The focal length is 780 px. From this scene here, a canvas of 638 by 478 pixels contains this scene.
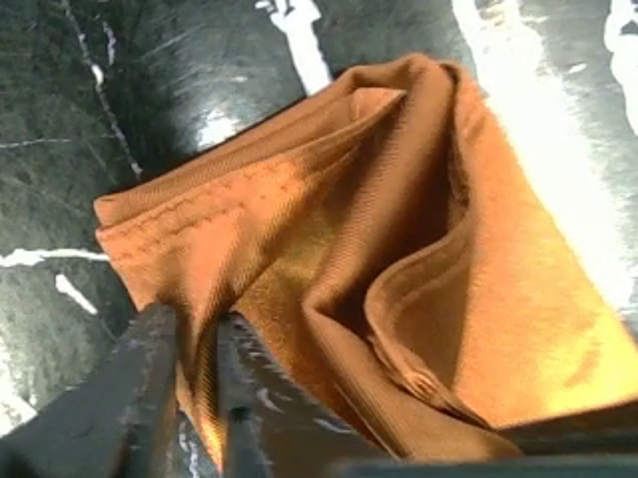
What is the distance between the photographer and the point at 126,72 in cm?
15.6

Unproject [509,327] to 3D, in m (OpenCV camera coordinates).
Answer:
(0.037, 0.018, 0.161)

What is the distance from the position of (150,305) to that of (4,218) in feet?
0.124

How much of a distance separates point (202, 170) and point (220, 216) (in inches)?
0.48

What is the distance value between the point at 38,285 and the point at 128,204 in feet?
0.088

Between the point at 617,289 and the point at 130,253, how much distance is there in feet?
0.364

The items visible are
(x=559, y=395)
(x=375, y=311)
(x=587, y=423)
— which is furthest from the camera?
(x=559, y=395)

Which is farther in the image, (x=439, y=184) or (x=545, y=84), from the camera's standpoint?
(x=545, y=84)

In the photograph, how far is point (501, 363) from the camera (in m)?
0.160

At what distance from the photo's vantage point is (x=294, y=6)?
0.162m

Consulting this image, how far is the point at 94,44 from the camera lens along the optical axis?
0.504 ft

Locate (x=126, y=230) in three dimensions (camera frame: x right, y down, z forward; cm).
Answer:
(-3.8, -0.2, 15.2)

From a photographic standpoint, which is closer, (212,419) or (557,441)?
(557,441)

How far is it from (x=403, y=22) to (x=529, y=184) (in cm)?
4.3

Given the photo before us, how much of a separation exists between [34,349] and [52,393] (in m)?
0.010

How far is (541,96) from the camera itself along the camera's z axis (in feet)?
0.580

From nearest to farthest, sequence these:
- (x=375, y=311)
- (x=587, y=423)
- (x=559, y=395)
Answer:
(x=587, y=423)
(x=375, y=311)
(x=559, y=395)

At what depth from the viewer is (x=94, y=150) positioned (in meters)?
0.157

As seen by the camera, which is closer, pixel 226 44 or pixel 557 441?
pixel 557 441

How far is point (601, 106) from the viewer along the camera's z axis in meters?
0.180

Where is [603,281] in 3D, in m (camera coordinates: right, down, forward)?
(0.064, 0.010, 0.187)

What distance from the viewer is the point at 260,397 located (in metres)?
0.103

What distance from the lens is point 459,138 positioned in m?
0.157
